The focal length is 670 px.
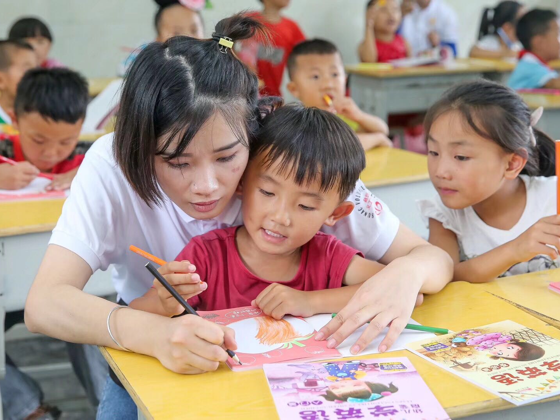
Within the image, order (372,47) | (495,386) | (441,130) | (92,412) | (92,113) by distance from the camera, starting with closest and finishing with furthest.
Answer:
(495,386)
(441,130)
(92,412)
(92,113)
(372,47)

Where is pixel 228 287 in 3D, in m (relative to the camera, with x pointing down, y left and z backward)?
(0.14, 0.10, -1.25)

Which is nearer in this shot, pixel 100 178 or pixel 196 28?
pixel 100 178

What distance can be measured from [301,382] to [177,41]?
61 centimetres

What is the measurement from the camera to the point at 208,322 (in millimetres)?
923

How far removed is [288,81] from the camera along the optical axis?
6.20 meters

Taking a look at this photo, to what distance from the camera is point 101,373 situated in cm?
187

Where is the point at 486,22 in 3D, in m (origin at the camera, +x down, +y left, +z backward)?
(-1.84, -2.02, -6.51)

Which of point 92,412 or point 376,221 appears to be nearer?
point 376,221

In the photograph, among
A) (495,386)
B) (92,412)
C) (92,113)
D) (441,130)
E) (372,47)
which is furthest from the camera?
(372,47)

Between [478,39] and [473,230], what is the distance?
5560mm

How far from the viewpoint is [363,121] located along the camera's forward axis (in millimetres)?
2770

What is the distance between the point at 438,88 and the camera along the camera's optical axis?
15.3 feet

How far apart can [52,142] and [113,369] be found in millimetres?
1477

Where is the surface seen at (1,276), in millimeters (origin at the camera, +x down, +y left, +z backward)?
(174, 733, -1760)

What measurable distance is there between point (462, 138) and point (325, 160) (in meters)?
0.50

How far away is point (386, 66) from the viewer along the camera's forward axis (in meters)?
4.79

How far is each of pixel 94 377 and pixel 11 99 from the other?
1.91 metres

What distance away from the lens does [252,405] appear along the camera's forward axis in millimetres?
852

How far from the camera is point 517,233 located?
1.65 meters

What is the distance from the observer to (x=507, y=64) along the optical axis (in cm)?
494

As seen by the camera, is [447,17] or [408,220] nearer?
[408,220]

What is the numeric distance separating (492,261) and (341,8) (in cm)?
587
